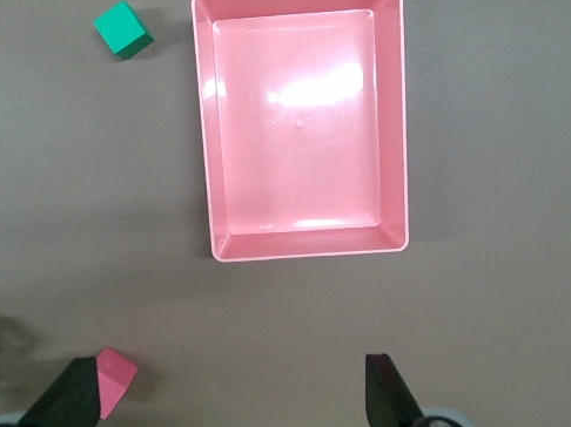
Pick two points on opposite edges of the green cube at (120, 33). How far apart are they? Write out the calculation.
Actual span ~ 5.1 cm
Opposite edges: (106, 43), (139, 20)
Span in the image = sqrt((139 - 106)**2 + (43 - 20)**2) = 40 px
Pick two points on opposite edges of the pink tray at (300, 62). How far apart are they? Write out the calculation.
Actual span ~ 24.7 cm
Opposite edges: (202, 128), (405, 112)
Span in the image = sqrt((405 - 202)**2 + (128 - 112)**2) = 204 px
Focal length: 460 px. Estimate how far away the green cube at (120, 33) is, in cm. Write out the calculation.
Distance = focal length * actual span / span in the image = 460 * 5.1 / 40 = 58.6 cm
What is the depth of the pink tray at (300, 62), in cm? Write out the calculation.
Distance = focal length * actual span / span in the image = 460 * 24.7 / 204 = 55.7 cm
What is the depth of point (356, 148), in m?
0.630
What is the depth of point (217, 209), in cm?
60.0
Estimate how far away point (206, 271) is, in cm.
66.3
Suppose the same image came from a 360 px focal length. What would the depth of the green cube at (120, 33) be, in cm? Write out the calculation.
Distance = focal length * actual span / span in the image = 360 * 5.1 / 40 = 45.9 cm
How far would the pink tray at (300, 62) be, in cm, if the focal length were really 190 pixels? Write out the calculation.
Distance = focal length * actual span / span in the image = 190 * 24.7 / 204 = 23.0 cm
